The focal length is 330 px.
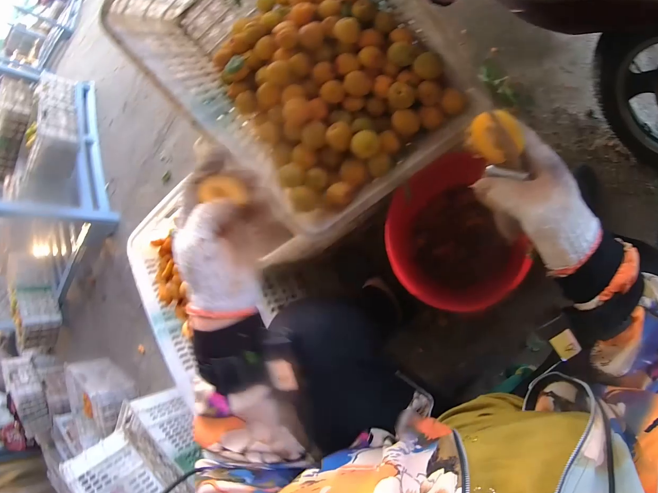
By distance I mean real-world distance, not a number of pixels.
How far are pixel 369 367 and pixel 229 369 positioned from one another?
24.7cm

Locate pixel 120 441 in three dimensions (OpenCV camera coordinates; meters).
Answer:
(-0.547, 0.516, 0.605)

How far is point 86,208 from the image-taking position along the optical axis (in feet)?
3.964

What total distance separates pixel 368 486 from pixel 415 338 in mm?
563

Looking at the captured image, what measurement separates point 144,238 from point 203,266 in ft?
2.171

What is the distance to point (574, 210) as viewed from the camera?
0.634 ft

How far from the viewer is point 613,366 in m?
0.187

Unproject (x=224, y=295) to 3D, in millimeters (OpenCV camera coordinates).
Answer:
(-87, 41, 258)

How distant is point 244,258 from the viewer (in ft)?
0.956

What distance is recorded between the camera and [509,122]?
19.9 centimetres

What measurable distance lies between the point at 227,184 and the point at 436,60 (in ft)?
1.200

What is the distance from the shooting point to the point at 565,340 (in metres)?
0.223

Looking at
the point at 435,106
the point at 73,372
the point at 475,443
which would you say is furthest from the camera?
the point at 73,372

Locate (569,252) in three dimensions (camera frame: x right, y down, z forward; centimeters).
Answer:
(18.2, 0.8, 19.9)

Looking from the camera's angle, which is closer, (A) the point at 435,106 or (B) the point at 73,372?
(A) the point at 435,106

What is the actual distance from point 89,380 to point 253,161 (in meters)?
1.389

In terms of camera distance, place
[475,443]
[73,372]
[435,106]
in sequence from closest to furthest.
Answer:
[475,443] → [435,106] → [73,372]

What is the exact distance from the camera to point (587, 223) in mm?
194

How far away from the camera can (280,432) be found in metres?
0.284

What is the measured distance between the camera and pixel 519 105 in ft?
2.123

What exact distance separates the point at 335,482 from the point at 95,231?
1.551 metres
